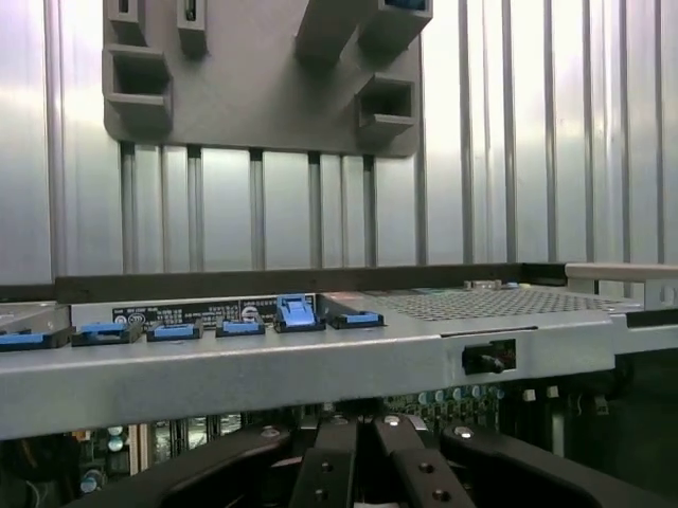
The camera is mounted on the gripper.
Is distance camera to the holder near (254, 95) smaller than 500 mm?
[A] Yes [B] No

[A] Yes

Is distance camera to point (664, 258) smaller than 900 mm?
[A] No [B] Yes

[B] Yes

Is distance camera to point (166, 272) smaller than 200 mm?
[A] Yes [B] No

[B] No

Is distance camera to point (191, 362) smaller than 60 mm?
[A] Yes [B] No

[B] No

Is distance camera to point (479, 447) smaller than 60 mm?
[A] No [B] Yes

[A] No

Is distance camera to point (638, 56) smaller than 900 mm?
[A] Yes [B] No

[A] Yes

